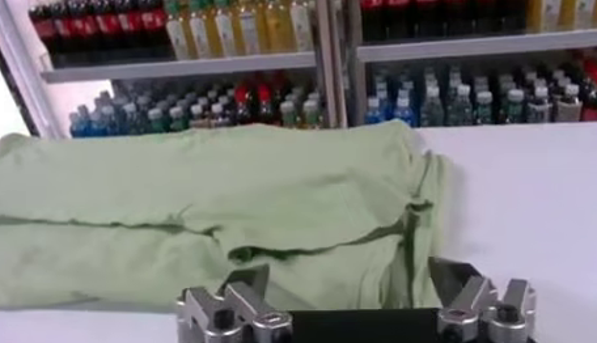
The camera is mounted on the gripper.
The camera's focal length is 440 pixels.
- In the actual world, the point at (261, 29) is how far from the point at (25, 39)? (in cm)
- 149.9 centimeters
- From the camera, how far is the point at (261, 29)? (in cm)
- 119.4 centimeters
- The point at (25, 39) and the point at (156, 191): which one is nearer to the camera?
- The point at (156, 191)
